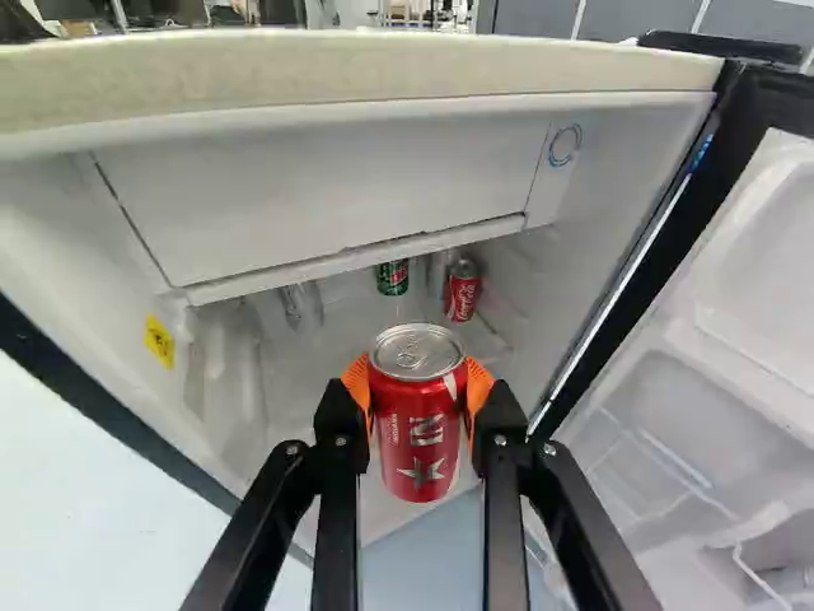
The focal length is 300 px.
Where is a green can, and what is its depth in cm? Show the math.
Pixel: (391, 279)
Edges: (375, 277), (408, 277)
Size in the image = 408 − 375 = 33 px
Physical size ≈ 6.4 cm
Distance = focal length × physical size ÷ size in the image = 300 × 6.4 ÷ 33 = 58.2 cm
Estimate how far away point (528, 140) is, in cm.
26.9
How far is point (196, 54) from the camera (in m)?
0.099
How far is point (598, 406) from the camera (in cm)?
33.3
